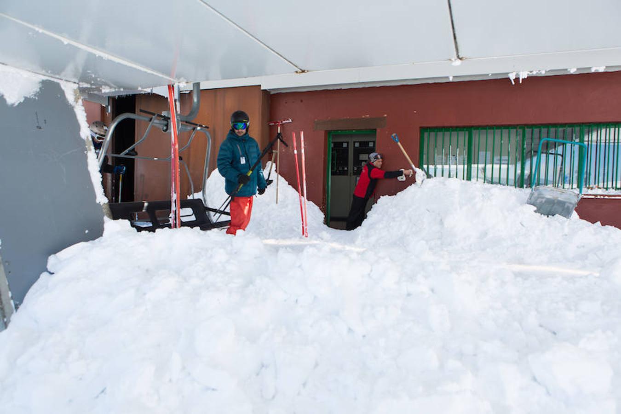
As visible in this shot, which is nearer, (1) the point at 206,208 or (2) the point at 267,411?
(2) the point at 267,411

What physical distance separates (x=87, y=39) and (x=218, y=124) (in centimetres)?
524

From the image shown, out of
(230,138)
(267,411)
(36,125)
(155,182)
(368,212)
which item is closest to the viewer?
(267,411)

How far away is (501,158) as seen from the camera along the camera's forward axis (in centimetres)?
593

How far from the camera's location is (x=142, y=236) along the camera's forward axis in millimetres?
2318

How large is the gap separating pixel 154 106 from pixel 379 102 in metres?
4.86

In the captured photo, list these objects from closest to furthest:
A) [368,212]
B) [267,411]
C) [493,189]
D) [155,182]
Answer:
[267,411] → [493,189] → [368,212] → [155,182]

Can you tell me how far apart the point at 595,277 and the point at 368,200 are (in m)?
4.63

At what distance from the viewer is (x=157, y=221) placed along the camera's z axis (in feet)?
11.7

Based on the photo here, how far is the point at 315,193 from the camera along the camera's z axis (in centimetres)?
681

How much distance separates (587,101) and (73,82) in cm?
667

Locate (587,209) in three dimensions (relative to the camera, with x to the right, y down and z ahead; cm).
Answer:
(433, 4, 551)

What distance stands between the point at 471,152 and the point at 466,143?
17 centimetres

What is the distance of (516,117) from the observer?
570cm

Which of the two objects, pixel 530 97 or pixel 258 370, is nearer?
pixel 258 370

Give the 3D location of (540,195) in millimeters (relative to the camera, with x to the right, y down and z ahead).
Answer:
(2980, -152, 4562)

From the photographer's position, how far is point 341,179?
23.8 ft

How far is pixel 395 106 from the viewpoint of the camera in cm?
626

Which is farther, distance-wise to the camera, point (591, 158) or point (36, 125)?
point (591, 158)

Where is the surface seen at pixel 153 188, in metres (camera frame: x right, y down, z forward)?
(-3.46, -0.40, 7.77)

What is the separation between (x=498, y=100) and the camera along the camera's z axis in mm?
5754

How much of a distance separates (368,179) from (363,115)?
3.97 feet

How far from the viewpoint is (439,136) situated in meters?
6.21
